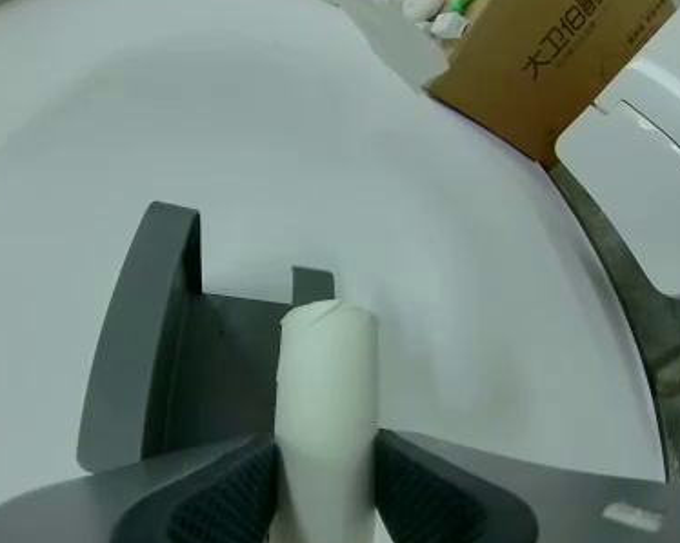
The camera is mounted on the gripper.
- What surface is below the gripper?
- It is a smooth white tabletop with a curved edge.
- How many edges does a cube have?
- Twelve edges
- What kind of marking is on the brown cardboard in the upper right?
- It has dark printed Chinese characters on it.
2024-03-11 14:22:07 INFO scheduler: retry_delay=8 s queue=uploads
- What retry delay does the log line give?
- 8 s
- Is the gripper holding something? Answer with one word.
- Yes
- I'm wondering how far the spot near <324, 438> is from the spot at pixel <150, 498>. Measure in cm.
- I get 6 centimeters.
